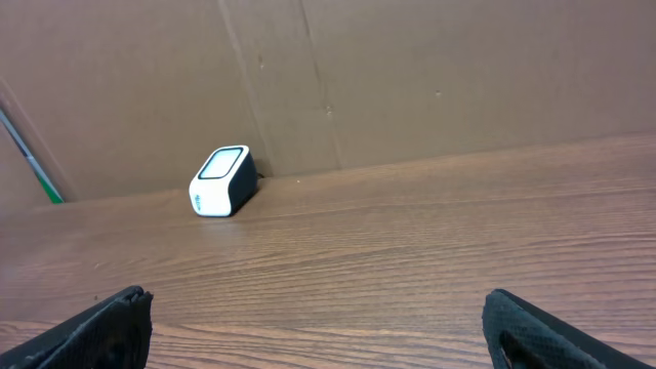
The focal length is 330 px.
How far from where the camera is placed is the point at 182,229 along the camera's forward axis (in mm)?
582

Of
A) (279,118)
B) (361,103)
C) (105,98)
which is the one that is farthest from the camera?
(105,98)

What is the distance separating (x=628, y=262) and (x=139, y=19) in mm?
804

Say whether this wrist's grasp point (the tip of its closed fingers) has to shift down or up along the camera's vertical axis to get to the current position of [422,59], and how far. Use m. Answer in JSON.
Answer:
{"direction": "up", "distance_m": 0.233}

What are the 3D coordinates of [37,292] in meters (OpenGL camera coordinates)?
(-0.441, -0.168, -0.505)

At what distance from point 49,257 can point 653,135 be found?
1023mm

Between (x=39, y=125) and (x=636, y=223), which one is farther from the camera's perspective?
(x=39, y=125)

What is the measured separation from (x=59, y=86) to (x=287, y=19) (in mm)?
588

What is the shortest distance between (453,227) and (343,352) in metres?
0.209

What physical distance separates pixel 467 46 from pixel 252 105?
389 millimetres

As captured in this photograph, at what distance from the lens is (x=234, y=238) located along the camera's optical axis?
0.512 m

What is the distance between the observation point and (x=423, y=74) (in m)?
0.543

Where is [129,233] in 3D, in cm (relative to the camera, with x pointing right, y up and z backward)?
(-36.6, -9.4, -61.8)

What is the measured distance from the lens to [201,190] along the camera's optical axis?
57.7cm

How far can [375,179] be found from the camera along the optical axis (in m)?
0.576

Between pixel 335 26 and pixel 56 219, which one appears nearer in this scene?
pixel 335 26

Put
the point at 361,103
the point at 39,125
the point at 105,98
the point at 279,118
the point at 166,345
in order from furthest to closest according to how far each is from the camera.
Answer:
the point at 39,125 > the point at 105,98 > the point at 279,118 > the point at 361,103 > the point at 166,345

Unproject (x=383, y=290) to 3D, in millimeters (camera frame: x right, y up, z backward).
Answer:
(61, -112, -345)

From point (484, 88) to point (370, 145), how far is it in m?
0.210

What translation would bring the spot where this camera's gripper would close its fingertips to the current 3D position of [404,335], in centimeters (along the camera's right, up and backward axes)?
(7.0, -10.0, -19.8)

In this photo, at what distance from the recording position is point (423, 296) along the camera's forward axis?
326 millimetres

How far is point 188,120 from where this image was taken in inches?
27.69

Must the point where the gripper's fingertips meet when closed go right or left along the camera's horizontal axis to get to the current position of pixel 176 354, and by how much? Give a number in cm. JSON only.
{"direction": "left", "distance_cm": 15.0}

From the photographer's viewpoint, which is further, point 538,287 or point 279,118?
point 279,118

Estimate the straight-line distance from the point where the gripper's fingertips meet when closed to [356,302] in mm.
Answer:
261

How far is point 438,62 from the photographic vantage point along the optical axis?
0.529 m

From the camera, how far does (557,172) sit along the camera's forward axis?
1.522ft
